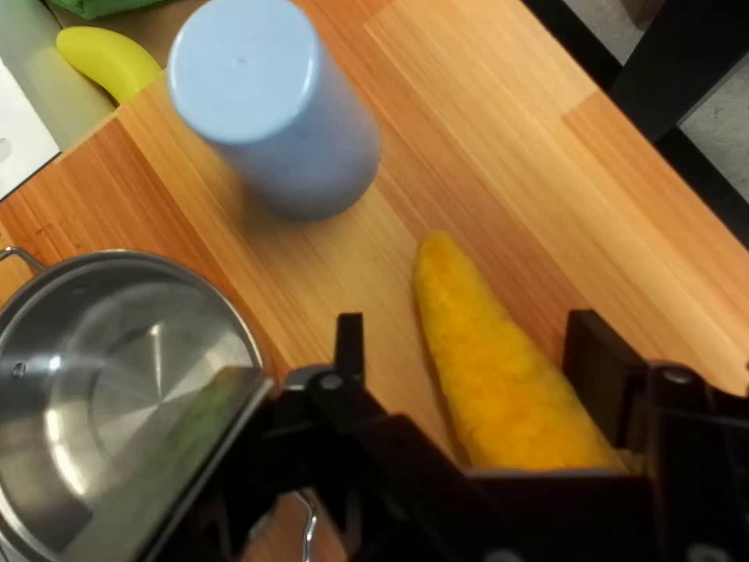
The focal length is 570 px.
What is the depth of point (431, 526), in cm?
7.3
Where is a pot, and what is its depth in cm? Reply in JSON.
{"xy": [24, 421], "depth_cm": 18.1}
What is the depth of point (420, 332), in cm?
19.6
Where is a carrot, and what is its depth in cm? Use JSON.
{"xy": [500, 375], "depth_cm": 15.8}
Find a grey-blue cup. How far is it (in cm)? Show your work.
Pixel: (298, 124)
Edge pixels: (222, 155), (330, 55)
Apparent size = √((330 − 222)² + (155 − 55)²) = 147 px
Actual size ≈ 3.8 cm
Depth = focal length × actual size / apparent size = 570 × 3.8 / 147 = 14.7 cm
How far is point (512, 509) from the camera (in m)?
0.086
